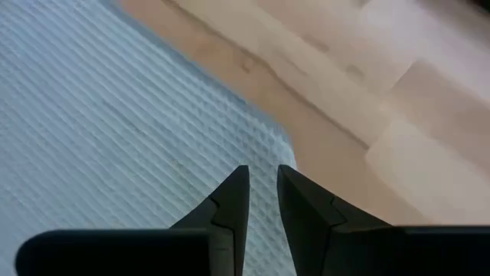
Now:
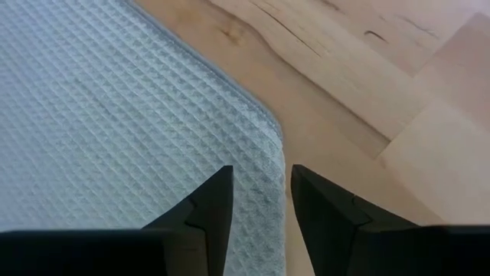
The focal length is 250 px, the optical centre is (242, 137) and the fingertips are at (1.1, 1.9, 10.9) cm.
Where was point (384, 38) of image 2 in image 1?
[361, 71]
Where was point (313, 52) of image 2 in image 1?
[311, 81]
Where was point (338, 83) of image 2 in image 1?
[330, 105]
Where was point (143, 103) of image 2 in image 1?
[171, 121]
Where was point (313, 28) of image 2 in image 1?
[310, 62]
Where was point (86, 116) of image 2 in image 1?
[116, 135]
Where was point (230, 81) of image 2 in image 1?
[248, 104]
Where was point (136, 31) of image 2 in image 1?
[161, 60]
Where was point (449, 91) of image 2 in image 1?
[407, 111]
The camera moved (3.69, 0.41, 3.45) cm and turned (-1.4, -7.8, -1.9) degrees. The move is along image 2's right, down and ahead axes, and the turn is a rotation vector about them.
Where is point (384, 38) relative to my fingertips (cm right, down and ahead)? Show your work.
Same point in image 1: (361, 71)
Lens distortion: small
Corrected for the turn = (361, 71) rotated by (1.4, 7.8, 1.9) degrees = (409, 64)
Disparity in y = 64 - 38 = 26 px
Pixels from centre = 64 - 137 = -73 px
Depth = (focal length * move down - pixels from centre * move ahead) / disparity = (250 * 0.41 - (-73) * 3.45) / 26 = (102.5 - (-251.85)) / 26 = 354.35 / 26 = 13.6 cm
Right of the camera = (x - centre x) * depth / focal length = (384 - 242) * 13.6 / 250 = 7.7 cm
Down from the camera = (y - centre y) * depth / focal length = (38 - 137) * 13.6 / 250 = -5.4 cm
From the fingertips = (right, down, depth) - fingertips = (7.7, -5.4, 13.6) - (1.1, 1.9, 10.9) = (6.6, -7.3, 2.7) cm
Would the fingertips close on that exact spot? no
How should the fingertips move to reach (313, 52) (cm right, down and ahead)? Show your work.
Same point in image 1: (311, 81)
Lens distortion: small
Corrected for the turn = (311, 81) rotated by (1.4, 7.8, 1.9) degrees = (352, 75)
Disparity in x = 352 - 313 = 39 px
Pixels from centre = 352 - 242 = 110 px
Depth = (focal length * move right - pixels from centre * move ahead) / disparity = (250 * 3.69 - 110 * 3.45) / 39 = (922.5 - 379.5) / 39 = 543 / 39 = 13.9 cm
Right of the camera = (x - centre x) * depth / focal length = (313 - 242) * 13.9 / 250 = 3.9 cm
Down from the camera = (y - centre y) * depth / focal length = (52 - 137) * 13.9 / 250 = -4.7 cm
From the fingertips = (right, down, depth) - fingertips = (3.9, -4.7, 13.9) - (1.1, 1.9, 10.9) = (2.8, -6.6, 3.0) cm
Would the fingertips close on that exact spot? no
